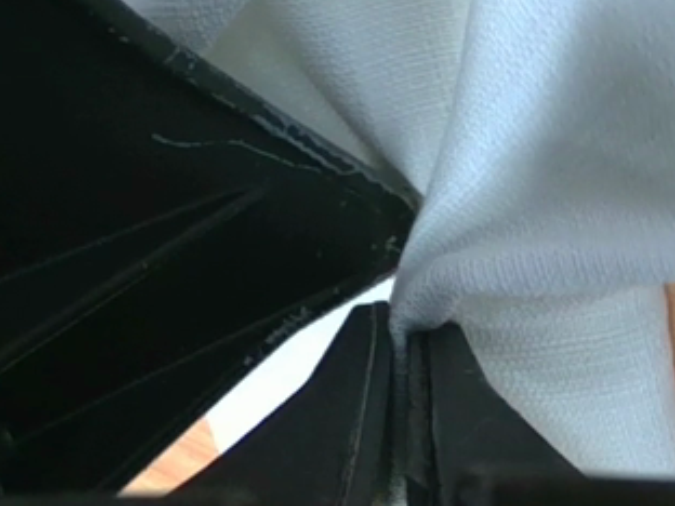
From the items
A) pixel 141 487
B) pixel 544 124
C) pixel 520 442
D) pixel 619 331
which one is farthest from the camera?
pixel 141 487

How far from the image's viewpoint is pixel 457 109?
0.13 metres

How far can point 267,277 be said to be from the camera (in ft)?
0.43

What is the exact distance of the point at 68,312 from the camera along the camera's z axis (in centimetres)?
10.7

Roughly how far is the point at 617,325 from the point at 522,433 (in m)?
0.06

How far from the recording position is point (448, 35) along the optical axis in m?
0.13

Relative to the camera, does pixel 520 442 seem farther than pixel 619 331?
No

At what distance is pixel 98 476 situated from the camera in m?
0.12

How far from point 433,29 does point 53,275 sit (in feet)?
0.21

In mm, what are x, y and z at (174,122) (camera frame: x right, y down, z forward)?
(-20, -16, 114)

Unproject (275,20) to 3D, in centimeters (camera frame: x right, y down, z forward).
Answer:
(-0.9, -3.4, 13.6)

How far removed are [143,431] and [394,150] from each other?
5.5 cm

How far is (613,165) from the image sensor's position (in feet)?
0.41

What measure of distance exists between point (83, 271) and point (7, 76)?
0.080 ft

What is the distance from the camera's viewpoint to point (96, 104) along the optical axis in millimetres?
106

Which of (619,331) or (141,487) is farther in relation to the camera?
(141,487)

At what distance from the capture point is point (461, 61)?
12.7 centimetres

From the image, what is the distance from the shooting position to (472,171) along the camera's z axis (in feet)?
0.41

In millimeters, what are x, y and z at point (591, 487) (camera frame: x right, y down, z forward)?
(9, 9, 34)

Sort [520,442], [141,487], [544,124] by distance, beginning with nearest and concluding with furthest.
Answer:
[520,442] < [544,124] < [141,487]

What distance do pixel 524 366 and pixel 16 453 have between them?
0.08 metres

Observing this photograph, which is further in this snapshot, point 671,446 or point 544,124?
point 671,446

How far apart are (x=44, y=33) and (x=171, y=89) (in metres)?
0.02
